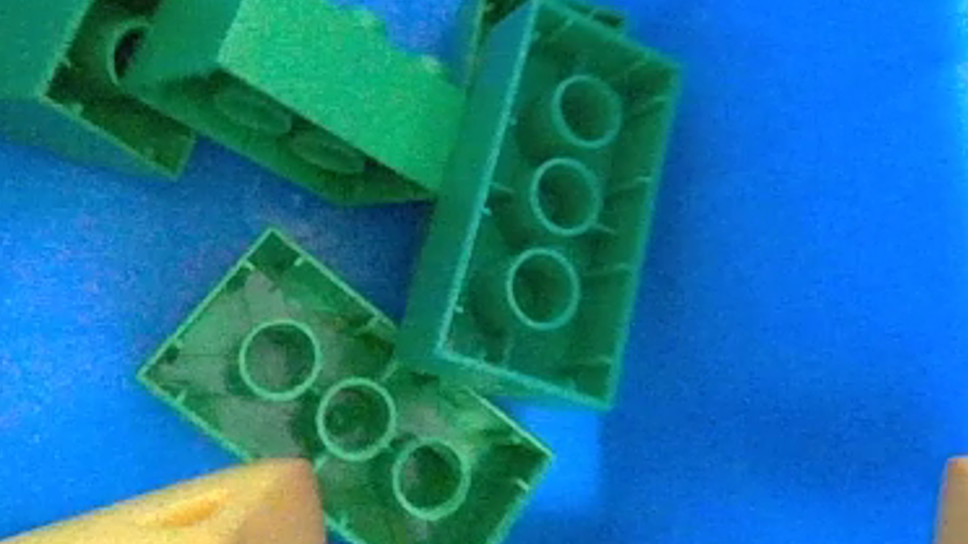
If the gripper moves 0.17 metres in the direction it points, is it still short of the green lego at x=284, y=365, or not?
no
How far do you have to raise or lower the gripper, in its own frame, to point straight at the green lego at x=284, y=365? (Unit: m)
0.04 metres down
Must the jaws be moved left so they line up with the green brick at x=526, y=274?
yes
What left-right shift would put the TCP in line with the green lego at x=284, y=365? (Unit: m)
0.06 metres left
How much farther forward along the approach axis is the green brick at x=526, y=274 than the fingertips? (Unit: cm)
8 centimetres
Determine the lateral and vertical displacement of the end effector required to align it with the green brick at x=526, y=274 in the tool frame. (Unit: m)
0.02 metres left / 0.03 metres down
